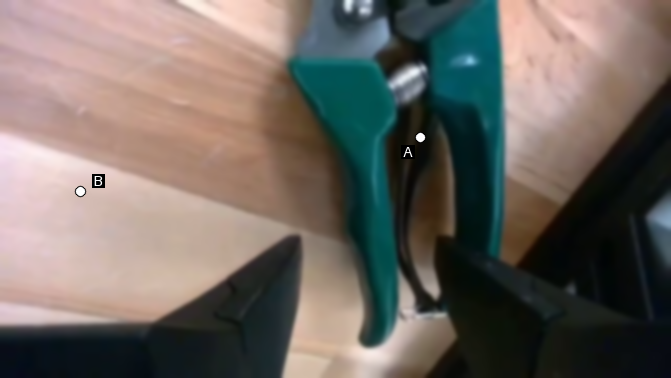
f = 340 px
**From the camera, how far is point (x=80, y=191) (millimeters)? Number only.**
89

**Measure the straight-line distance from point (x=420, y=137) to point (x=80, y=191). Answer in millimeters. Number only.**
94

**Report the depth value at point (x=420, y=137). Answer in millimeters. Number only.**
99

